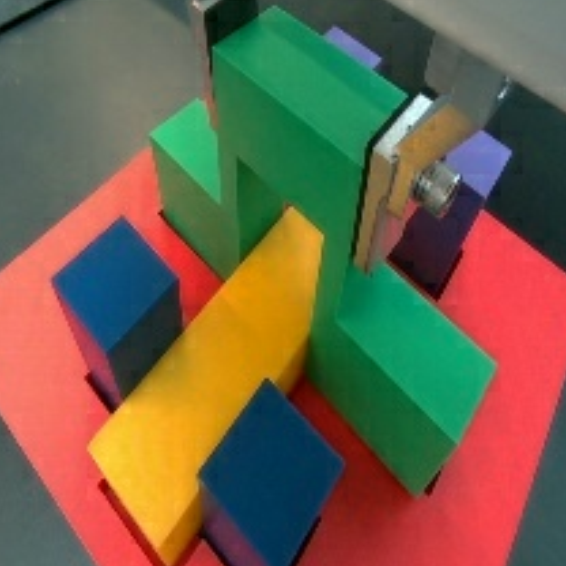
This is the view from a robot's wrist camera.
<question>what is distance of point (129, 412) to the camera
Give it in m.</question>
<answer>Looks like 0.149 meters.</answer>
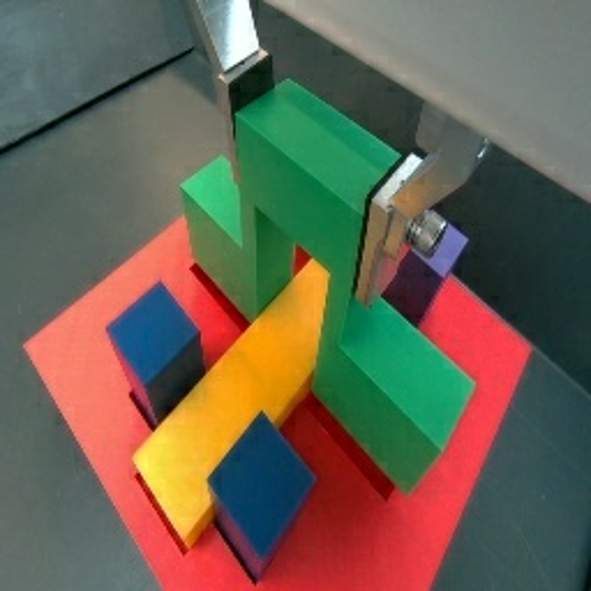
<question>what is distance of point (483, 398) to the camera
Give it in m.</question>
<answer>Looks like 0.224 meters.</answer>
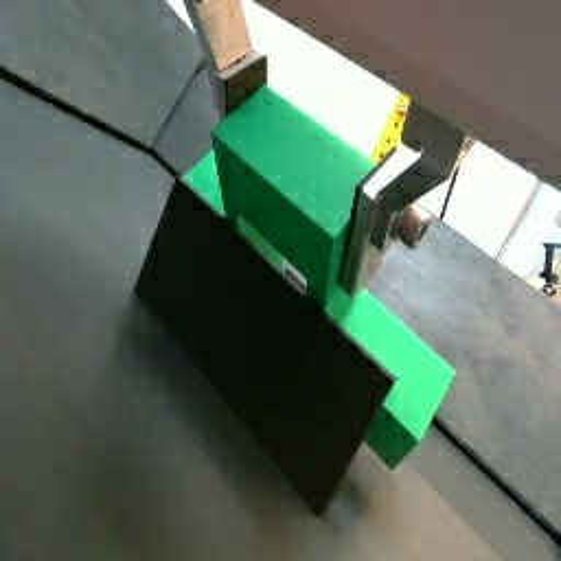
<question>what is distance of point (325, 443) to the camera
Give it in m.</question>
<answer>Looks like 0.129 meters.</answer>
